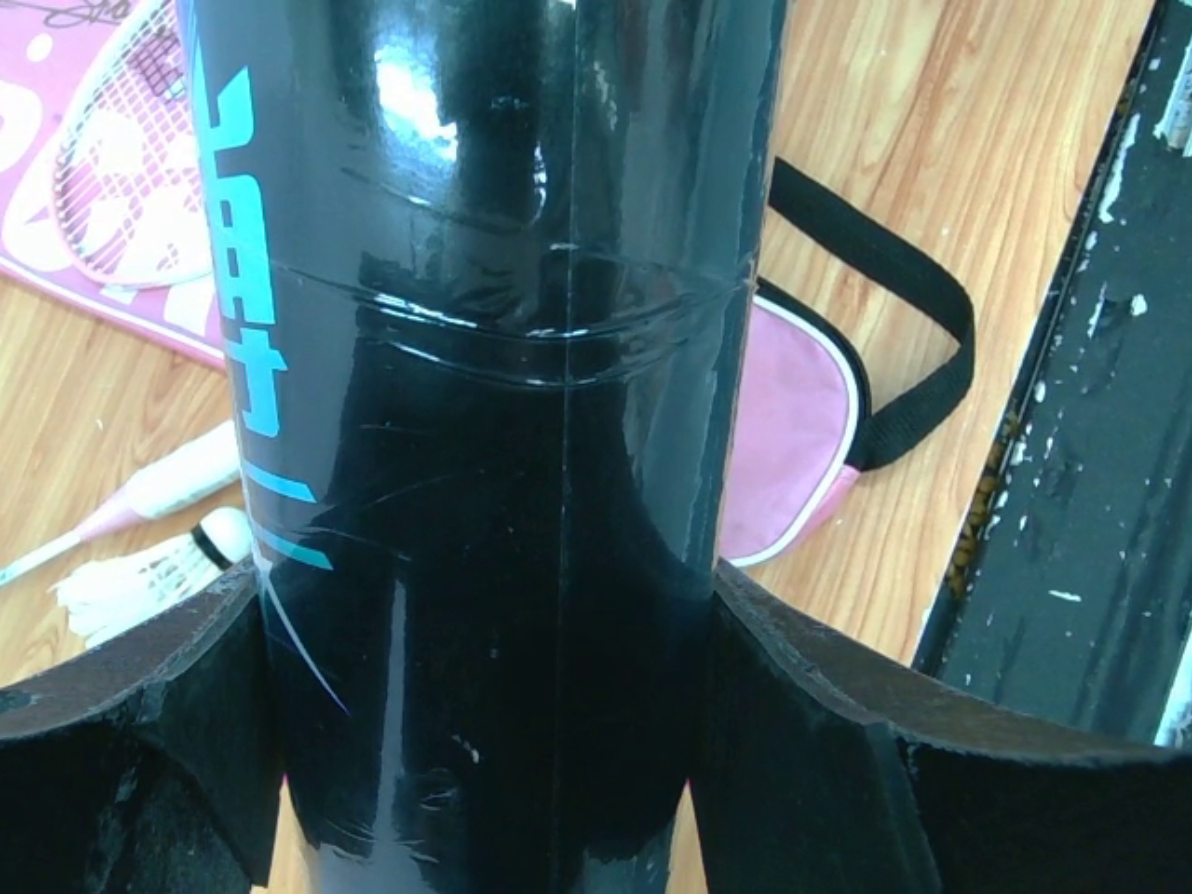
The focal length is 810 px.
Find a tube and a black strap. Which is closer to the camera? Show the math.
Tube: at (488, 159), depth ≈ 7.5 cm
Black strap: at (861, 243), depth ≈ 31.0 cm
Compare the depths: 7.5 < 31.0
Closer to the camera: tube
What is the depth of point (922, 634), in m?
0.280
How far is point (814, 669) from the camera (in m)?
0.086
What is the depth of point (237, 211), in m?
0.086
